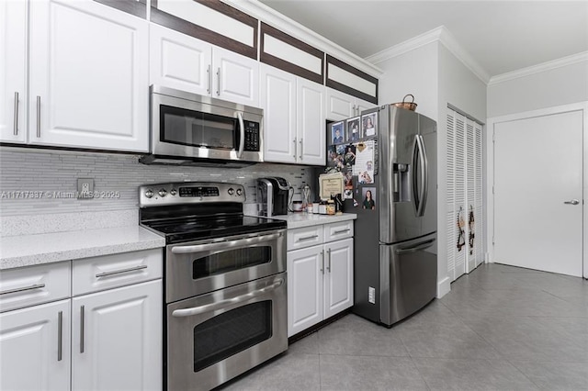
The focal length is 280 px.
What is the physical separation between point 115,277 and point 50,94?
923 mm

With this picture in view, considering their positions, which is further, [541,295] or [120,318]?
[541,295]

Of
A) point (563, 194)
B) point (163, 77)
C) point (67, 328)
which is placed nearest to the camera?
point (67, 328)

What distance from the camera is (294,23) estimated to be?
2336 mm

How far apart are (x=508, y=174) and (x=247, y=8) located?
13.6 feet

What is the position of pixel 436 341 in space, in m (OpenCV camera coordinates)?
(1.07, 1.10, 2.14)

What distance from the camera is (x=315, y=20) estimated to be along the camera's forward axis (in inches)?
106

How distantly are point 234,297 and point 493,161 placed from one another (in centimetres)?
439

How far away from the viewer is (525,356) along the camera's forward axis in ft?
6.40

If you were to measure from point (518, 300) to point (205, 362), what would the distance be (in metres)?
3.10

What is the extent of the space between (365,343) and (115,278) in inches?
68.5

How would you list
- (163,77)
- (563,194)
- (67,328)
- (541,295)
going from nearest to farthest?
1. (67,328)
2. (163,77)
3. (541,295)
4. (563,194)

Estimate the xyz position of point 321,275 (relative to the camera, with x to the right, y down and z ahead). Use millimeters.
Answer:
(216, 641, 2270)

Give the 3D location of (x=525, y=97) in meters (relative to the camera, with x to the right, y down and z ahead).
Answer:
(3.23, -1.37, 3.98)

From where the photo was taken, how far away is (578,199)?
3.59 metres

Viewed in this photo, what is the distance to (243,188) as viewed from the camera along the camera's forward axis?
2.39 m

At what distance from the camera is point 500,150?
4211 millimetres

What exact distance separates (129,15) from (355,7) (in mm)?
1825

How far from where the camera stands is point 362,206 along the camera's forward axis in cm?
247

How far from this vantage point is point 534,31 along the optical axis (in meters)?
2.96

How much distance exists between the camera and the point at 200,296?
1.51 metres

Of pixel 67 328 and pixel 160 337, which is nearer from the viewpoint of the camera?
pixel 67 328

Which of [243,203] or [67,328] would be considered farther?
[243,203]
